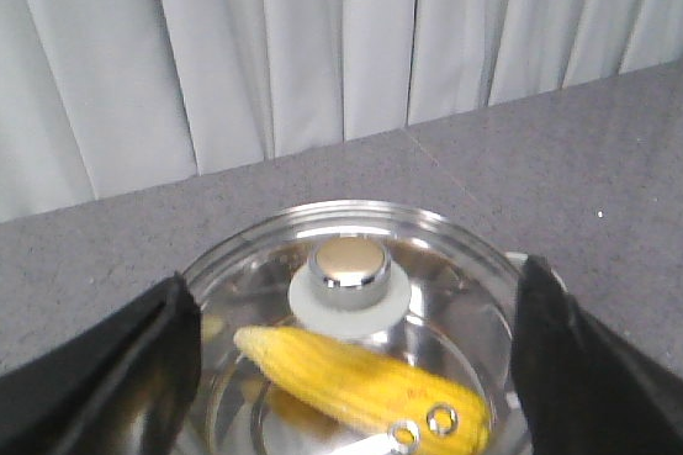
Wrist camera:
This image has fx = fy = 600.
Quick check: width of the round knob in m?
Approx. 0.041 m
Distance of the round knob from the lens in m?
Approx. 0.317 m
